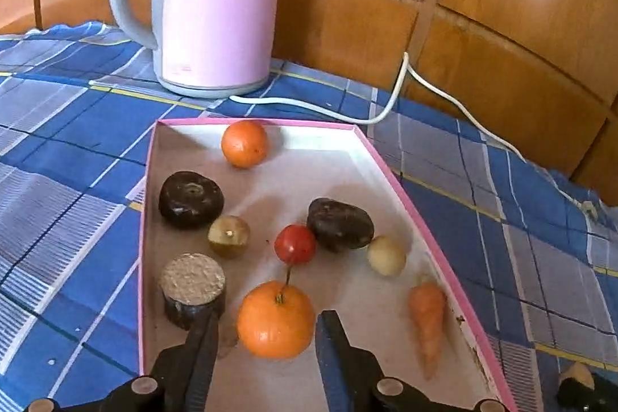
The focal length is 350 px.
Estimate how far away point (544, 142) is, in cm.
44.4
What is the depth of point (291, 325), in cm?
16.3
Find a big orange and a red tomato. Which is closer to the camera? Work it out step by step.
Big orange: pixel (274, 322), depth ≈ 16.2 cm
Red tomato: pixel (294, 244), depth ≈ 21.4 cm
Depths: 16.2 < 21.4
Closer to the camera: big orange
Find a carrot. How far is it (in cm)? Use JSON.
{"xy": [426, 299], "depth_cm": 20.2}
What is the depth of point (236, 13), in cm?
31.6
